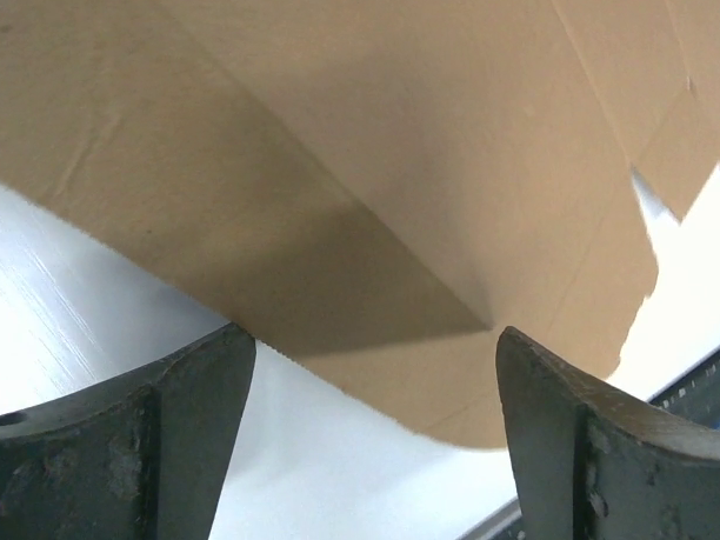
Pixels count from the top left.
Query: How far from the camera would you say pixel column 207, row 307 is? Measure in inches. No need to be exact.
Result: ~6 inches
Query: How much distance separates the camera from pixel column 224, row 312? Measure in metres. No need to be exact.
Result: ~0.15 metres
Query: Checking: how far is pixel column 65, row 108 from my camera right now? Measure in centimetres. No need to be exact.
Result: ~11 centimetres
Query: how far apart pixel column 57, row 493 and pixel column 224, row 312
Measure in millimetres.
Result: ~81 millimetres
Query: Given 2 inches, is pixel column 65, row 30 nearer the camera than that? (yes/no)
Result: No
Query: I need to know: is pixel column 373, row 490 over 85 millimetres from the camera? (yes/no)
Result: Yes
